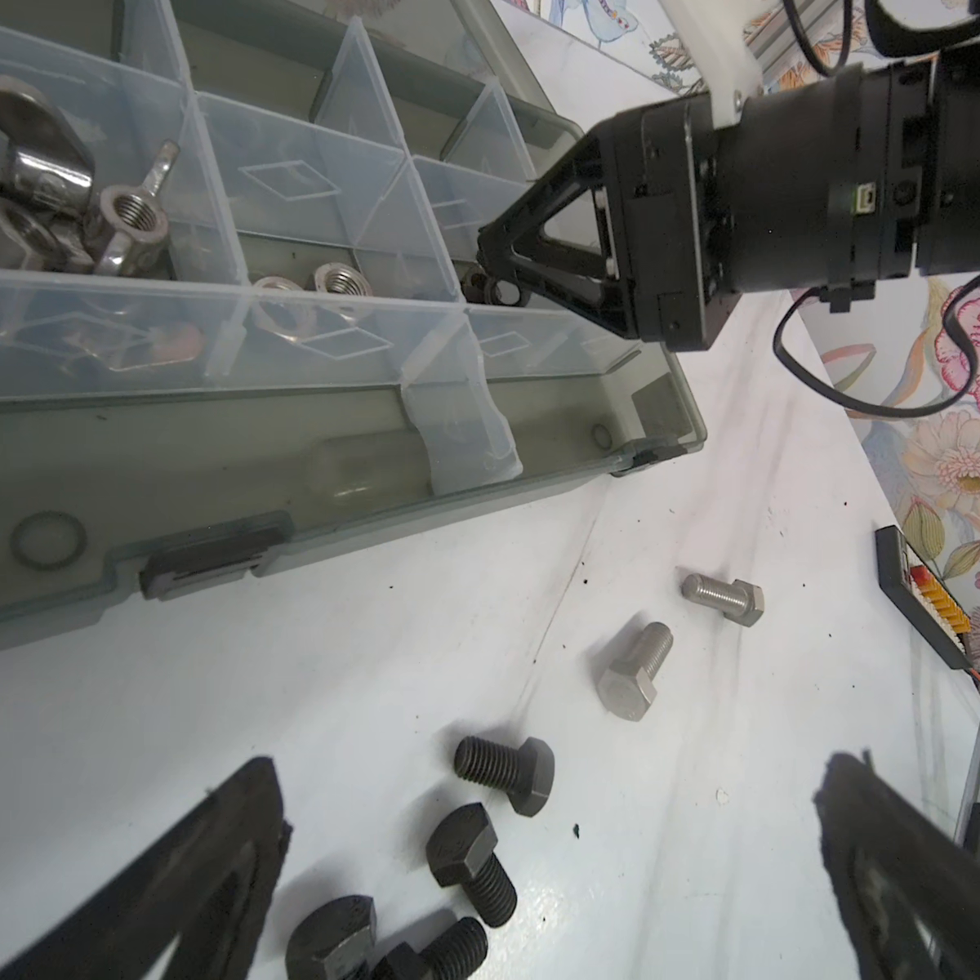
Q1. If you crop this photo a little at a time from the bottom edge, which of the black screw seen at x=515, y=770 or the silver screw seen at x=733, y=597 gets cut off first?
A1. the black screw

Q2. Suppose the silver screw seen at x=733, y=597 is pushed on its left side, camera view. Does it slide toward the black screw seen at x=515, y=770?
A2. no

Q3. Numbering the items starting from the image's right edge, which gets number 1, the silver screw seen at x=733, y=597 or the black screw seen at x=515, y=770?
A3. the silver screw

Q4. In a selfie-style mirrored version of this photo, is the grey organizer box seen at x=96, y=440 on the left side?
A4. no

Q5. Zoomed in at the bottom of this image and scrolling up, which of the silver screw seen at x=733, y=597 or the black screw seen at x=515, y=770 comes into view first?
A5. the black screw

